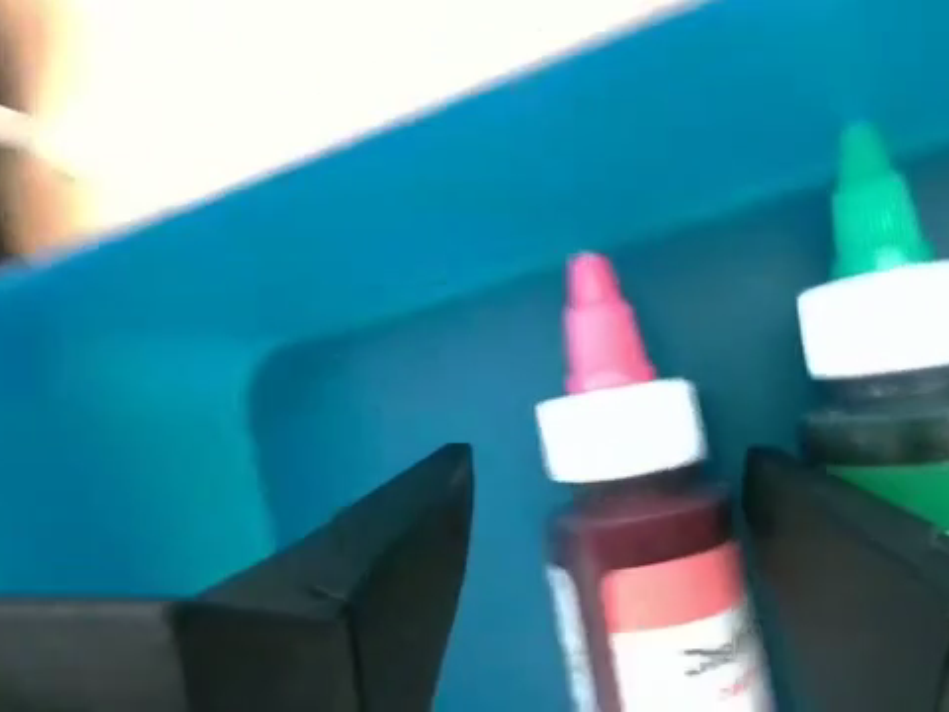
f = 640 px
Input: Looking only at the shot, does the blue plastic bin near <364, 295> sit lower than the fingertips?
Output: No
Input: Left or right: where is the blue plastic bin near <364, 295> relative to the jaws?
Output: Left
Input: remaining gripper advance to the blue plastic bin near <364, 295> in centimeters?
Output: 3.4 centimetres
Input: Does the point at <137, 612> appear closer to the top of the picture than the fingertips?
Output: No
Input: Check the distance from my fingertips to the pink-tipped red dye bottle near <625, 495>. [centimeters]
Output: 0.9 centimetres
